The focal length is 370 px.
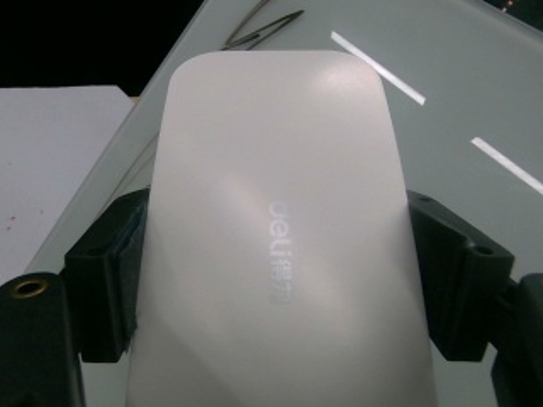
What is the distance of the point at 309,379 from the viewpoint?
0.077 m

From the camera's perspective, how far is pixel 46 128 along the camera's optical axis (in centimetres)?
39.5

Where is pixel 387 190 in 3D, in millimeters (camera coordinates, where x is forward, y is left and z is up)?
(94, -28, 3)

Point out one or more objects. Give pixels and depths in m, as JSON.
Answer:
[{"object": "white whiteboard eraser", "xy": [275, 229], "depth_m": 0.087}]

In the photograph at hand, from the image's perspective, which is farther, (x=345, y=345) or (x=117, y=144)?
(x=117, y=144)

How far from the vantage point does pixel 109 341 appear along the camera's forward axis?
69 mm

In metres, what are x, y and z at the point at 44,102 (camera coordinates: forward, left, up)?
(0.425, 0.276, 0.123)

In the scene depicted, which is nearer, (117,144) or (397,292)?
(397,292)

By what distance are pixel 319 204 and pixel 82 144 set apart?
1.291ft

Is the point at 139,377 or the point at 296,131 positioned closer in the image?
the point at 139,377

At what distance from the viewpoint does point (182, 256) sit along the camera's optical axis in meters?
0.083

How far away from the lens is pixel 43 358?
4.8 centimetres

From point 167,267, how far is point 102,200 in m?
0.102

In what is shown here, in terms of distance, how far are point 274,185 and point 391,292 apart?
0.036 m

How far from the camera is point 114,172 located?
167mm

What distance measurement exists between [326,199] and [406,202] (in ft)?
0.065

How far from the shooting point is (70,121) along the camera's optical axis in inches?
16.63

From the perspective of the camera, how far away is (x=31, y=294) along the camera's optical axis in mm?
60
